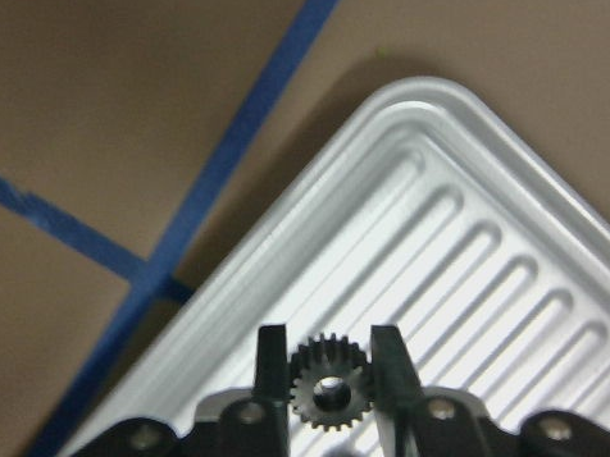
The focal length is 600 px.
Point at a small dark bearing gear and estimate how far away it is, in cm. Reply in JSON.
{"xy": [328, 368], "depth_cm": 13.5}
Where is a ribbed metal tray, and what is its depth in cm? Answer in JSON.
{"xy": [428, 225], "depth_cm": 21.8}
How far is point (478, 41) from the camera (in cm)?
21.1
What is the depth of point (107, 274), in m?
0.21
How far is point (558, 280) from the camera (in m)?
0.23
